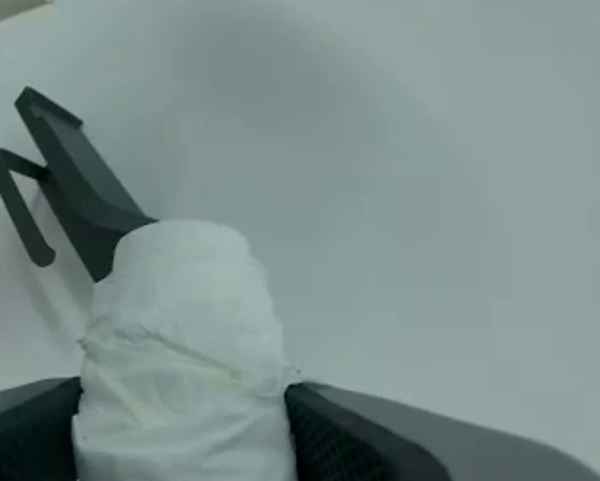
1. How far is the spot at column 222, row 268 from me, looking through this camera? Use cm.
~8.7 cm.
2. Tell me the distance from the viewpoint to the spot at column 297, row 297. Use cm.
~24.3 cm.
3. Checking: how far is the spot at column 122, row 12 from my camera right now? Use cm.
~26.9 cm.
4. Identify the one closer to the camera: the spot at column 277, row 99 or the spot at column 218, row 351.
The spot at column 218, row 351.
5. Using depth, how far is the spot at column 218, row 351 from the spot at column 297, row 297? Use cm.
~17.1 cm.
